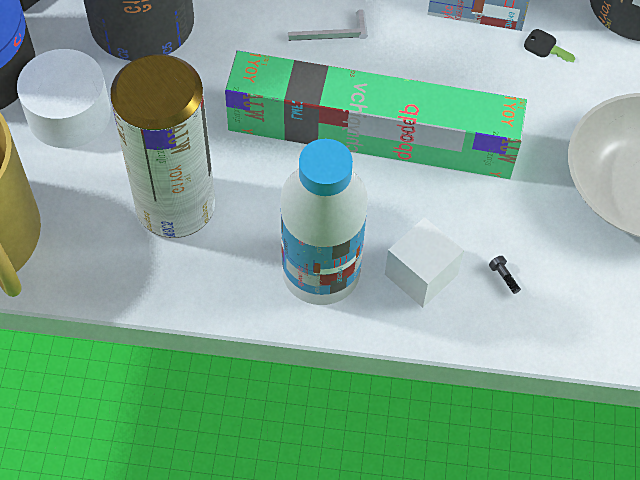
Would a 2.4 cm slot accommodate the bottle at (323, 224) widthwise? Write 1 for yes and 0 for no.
0
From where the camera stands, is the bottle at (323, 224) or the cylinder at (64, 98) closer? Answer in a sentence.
Pretty sure it's the bottle.
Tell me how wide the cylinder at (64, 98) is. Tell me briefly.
About 5.6 cm, judging by the image.
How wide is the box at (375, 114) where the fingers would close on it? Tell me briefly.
About 5.7 cm, judging by the image.
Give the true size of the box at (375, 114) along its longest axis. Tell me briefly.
Probably 19.6 cm.
